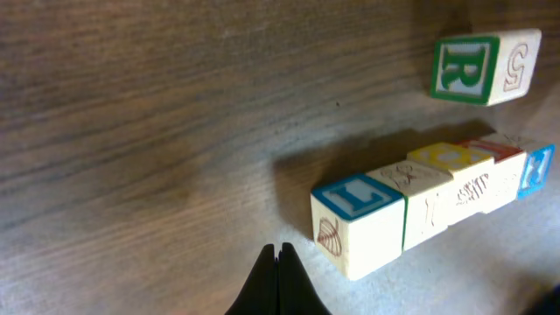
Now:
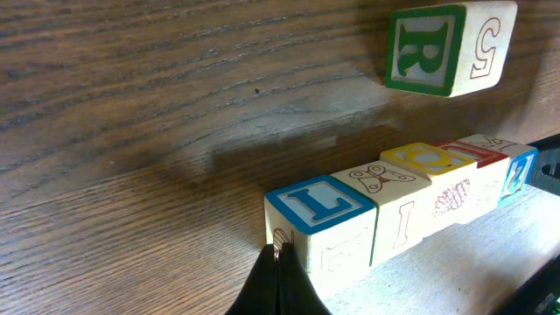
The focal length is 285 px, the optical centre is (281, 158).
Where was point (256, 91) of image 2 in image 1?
[336, 104]
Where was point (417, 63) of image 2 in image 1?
[459, 79]
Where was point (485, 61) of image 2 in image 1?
[515, 77]
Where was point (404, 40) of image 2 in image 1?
[448, 61]
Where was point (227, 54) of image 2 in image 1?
[319, 78]
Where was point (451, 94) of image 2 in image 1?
[488, 104]
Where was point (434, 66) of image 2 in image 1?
[473, 81]
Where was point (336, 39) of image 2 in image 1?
[394, 63]
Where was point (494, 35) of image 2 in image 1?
[523, 57]
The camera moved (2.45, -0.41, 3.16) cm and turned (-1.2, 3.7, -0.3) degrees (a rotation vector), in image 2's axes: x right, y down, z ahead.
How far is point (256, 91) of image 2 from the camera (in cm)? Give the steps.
Match in image 1: (336, 104)
Lens distortion: small
Without the rotation = (336, 104) rotated by (1.2, -3.7, 0.3) degrees = (318, 99)
Shift in x = 318 - 256 = 62 px
Pixels from centre = 318 - 281 = 37 px
Depth = (focal length * move right - pixels from centre * move ahead) / shift = (285 * 2.45 - 37 * 3.16) / 62 = (698.25 - 116.92) / 62 = 581.33 / 62 = 9.4 cm
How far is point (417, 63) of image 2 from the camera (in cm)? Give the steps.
Match in image 1: (459, 79)
Lens distortion: small
Without the rotation = (459, 79) rotated by (1.2, -3.7, 0.3) degrees = (436, 76)
Shift in x = 436 - 417 = 19 px
Pixels from centre = 436 - 281 = 155 px
Depth = (focal length * move right - pixels from centre * move ahead) / shift = (285 * 2.45 - 155 * 3.16) / 19 = (698.25 - 489.8) / 19 = 208.45 / 19 = 11.0 cm
